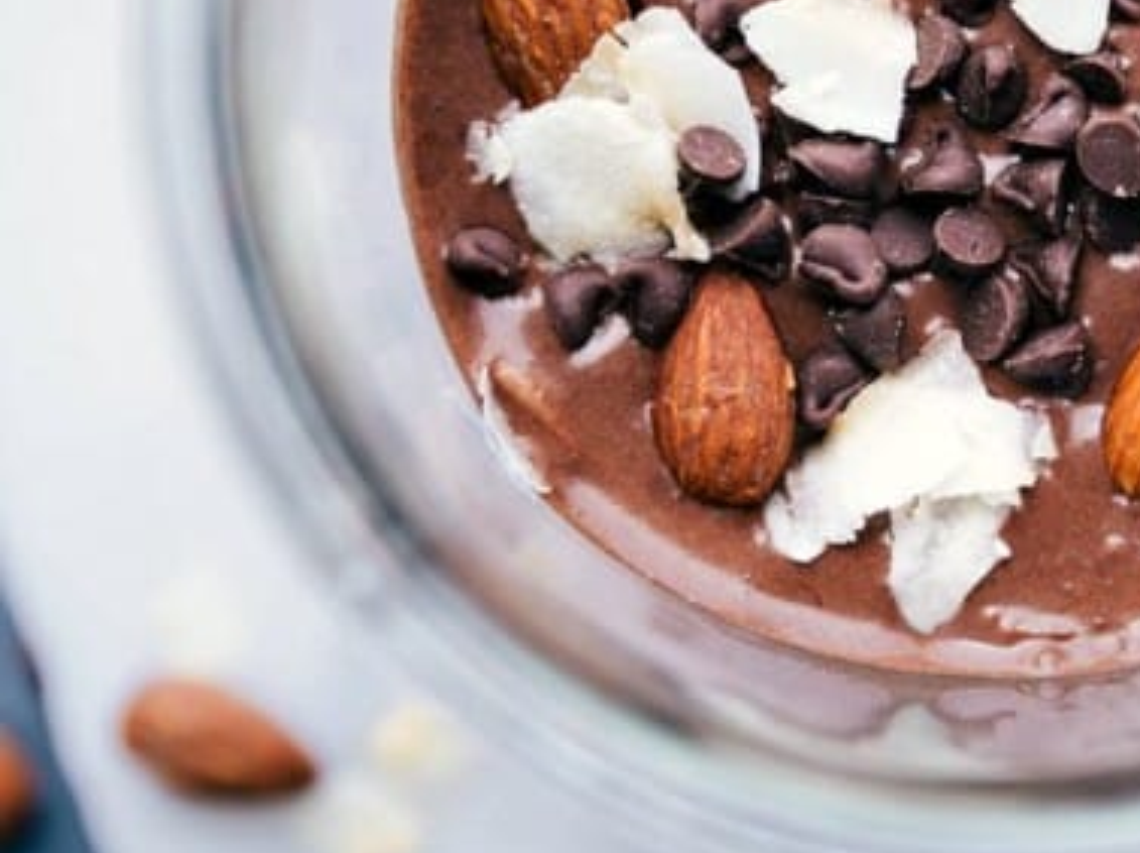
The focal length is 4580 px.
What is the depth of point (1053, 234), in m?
0.45
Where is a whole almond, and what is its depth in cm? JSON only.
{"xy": [727, 397], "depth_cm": 44.9}
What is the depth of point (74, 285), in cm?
49.3
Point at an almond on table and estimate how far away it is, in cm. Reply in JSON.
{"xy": [213, 742], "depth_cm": 49.0}
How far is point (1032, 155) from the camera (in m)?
0.45
